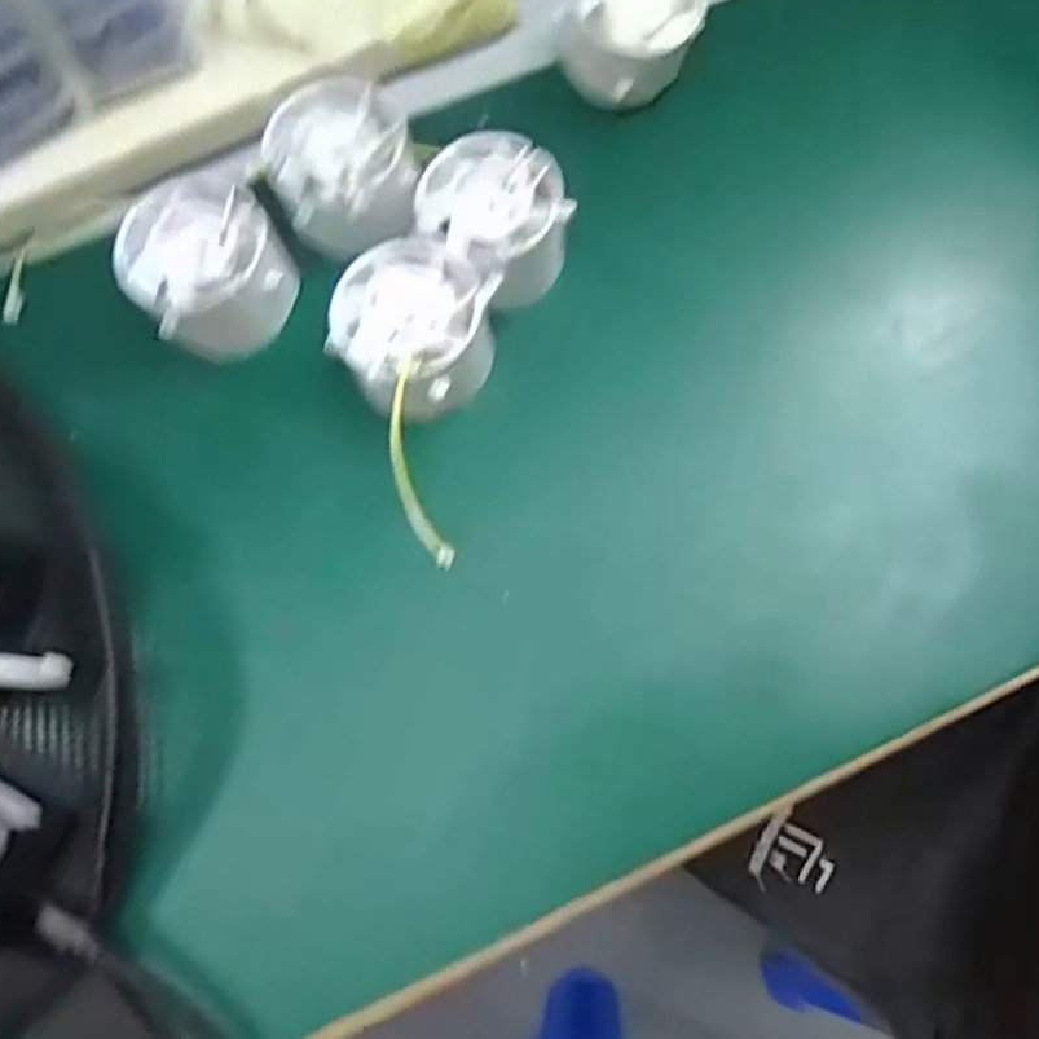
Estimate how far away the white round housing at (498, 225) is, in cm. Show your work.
Endpoints: (496, 130), (496, 311)
Physical size ≈ 6.6 cm
Size in pixels = 311 − 130 = 181 px
Focal length ≈ 860 px
Distance from the camera = focal length × physical size / size in pixels = 860 × 6.6 / 181 = 31.4 cm
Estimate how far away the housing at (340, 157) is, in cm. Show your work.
Endpoints: (306, 85), (383, 241)
Physical size ≈ 6.4 cm
Size in pixels = √((383 − 306)² + (241 − 85)²) = 174 px
Distance from the camera = focal length × physical size / size in pixels = 860 × 6.4 / 174 = 31.6 cm
